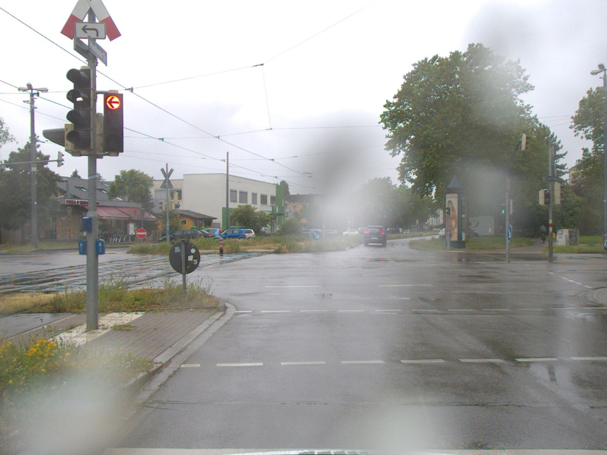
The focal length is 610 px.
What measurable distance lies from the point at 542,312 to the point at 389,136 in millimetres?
46291

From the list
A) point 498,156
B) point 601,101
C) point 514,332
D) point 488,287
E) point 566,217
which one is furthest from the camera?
point 566,217

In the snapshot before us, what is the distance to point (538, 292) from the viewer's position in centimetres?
1449

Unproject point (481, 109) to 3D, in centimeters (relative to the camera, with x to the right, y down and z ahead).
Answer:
(1416, -897, 4849)

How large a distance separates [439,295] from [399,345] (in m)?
5.99

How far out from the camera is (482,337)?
8.45 metres

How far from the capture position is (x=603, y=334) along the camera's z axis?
8.64 metres

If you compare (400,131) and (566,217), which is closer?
(400,131)

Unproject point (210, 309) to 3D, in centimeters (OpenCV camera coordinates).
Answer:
(-162, 137, 1076)

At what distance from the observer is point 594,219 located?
70.2 meters

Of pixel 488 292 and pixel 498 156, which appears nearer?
pixel 488 292

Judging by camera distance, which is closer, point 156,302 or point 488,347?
point 488,347

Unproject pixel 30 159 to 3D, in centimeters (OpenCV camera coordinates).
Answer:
(-2193, -520, 4953)

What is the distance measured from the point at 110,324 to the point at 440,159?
141ft

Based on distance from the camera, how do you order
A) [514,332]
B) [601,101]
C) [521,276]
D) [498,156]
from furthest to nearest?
[498,156]
[601,101]
[521,276]
[514,332]

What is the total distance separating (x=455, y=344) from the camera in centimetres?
788

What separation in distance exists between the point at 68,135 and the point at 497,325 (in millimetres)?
6902

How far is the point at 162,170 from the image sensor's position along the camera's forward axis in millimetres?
38552

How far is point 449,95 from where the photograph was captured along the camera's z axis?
49.9 metres

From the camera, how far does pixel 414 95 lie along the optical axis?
165ft

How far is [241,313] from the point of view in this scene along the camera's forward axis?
35.1 feet

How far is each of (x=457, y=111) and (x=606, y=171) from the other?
45.5 feet

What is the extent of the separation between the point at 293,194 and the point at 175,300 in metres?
24.9
